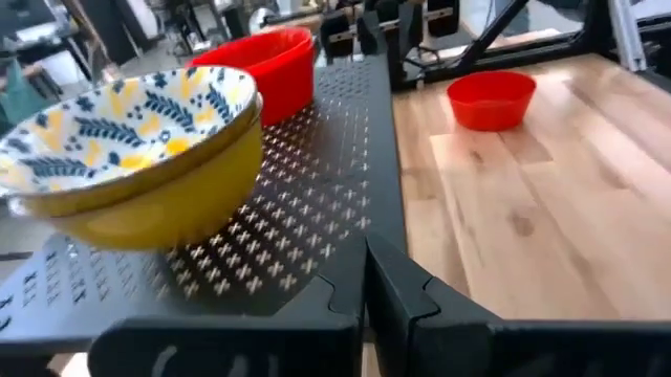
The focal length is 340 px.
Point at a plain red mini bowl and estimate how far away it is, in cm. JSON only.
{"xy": [490, 95], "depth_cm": 56.5}
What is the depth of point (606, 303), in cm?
27.6
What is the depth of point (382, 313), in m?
0.081
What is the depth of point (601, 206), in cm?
35.5
